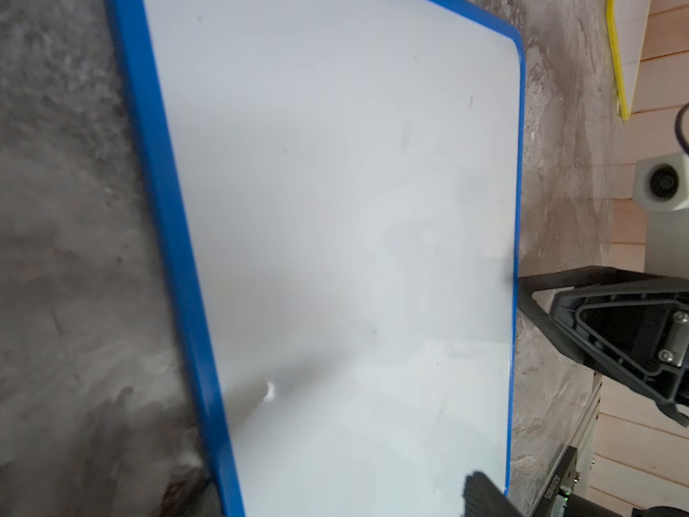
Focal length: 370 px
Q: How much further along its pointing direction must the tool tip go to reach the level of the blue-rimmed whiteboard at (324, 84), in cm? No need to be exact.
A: Roughly 5 centimeters.
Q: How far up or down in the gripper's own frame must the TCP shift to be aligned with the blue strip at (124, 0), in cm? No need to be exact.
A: It's 10 centimeters up in the gripper's frame.
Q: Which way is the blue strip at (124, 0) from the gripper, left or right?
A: Left.
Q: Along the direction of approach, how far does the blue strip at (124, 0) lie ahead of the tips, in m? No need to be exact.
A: Roughly 0.02 meters.
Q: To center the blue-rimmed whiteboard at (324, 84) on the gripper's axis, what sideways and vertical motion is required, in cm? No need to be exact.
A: 1 centimeter left; 9 centimeters up.
